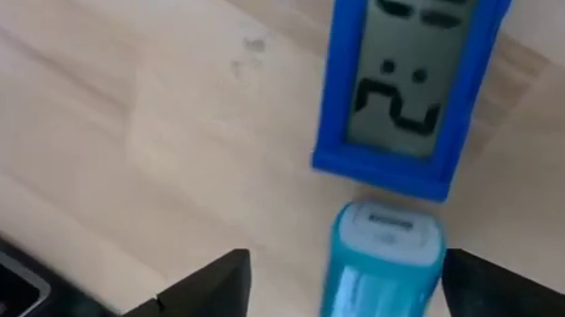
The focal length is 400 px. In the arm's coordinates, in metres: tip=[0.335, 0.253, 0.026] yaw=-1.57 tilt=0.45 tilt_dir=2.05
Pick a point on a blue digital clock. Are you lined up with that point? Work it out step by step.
Blue digital clock: pixel (416, 65)
Going straight down, the gripper lands at: (346, 263)
Error right in the image ≈ 0.009 m
Error up in the image ≈ 0.052 m
Image right, in the arm's axes = (cos(yaw), sin(yaw)) = (cos(-1.57), sin(-1.57)) = (0.001, -1.000)
Image up, in the arm's axes = (-sin(yaw), cos(yaw)) = (1.000, 0.001)
Move = error right * image right + error up * image up = 0.009 * (0.001, -1.000) + 0.052 * (1.000, 0.001) = (0.052, -0.009) m
Target = tip + move = (0.335, 0.253) + (0.052, -0.009) = (0.387, 0.244) m
Distance to move = sqrt(0.052^2 + (-0.009)^2) = 0.053 m
Lined up (within 0.02 m)? 0.053 >= 0.02, so no
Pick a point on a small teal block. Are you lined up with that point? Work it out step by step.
Small teal block: pixel (385, 284)
Going straight down, the gripper lands at: (346, 263)
Error right in the image ≈ 0.012 m
Error up in the image ≈ 0.003 m
Image right, in the arm's axes = (cos(yaw), sin(yaw)) = (cos(-1.57), sin(-1.57)) = (0.001, -1.000)
Image up, in the arm's axes = (-sin(yaw), cos(yaw)) = (1.000, 0.001)
Move = error right * image right + error up * image up = 0.012 * (0.001, -1.000) + 0.003 * (1.000, 0.001) = (0.003, -0.012) m
Target = tip + move = (0.335, 0.253) + (0.003, -0.012) = (0.338, 0.241) m
Distance to move = sqrt(0.003^2 + (-0.012)^2) = 0.012 m
Lined up (within 0.02 m)? 0.012 < 0.02, so yes
